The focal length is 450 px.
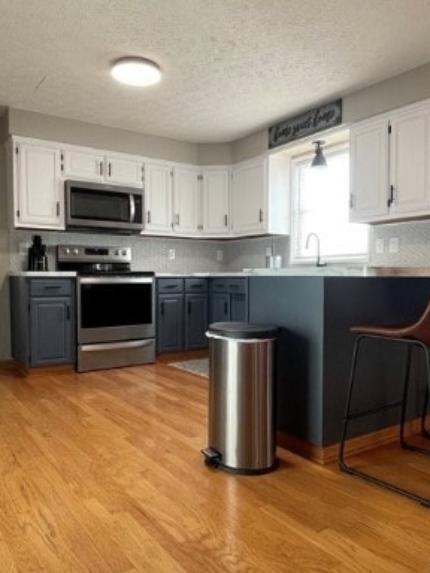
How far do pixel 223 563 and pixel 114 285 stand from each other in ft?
11.4

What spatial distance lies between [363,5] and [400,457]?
101 inches

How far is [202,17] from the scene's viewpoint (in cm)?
292

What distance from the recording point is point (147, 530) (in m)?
1.59

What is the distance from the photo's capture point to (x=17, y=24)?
3.07 meters

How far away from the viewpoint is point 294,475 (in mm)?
2024

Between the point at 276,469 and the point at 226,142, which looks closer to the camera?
the point at 276,469

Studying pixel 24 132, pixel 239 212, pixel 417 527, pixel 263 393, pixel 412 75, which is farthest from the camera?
pixel 239 212

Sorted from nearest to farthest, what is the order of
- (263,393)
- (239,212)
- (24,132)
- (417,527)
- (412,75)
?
(417,527) < (263,393) < (412,75) < (24,132) < (239,212)

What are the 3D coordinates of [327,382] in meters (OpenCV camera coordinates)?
(0.55, 0.47, 2.14)

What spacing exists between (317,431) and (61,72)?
3352mm

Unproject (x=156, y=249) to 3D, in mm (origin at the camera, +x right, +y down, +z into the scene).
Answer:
(-710, -428, 5660)

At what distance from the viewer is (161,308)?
501cm

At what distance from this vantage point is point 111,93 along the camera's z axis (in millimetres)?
4146

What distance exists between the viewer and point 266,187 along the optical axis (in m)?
5.13

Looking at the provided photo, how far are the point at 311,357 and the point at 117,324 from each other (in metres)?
2.85

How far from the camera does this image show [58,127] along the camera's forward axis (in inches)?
187

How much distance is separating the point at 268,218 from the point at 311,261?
689 millimetres

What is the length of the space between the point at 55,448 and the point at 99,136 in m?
3.58

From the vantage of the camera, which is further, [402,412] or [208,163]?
[208,163]

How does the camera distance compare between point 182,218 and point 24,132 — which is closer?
point 24,132

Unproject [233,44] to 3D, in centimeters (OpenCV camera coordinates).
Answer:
(14, -169, 327)

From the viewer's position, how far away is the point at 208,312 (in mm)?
5355
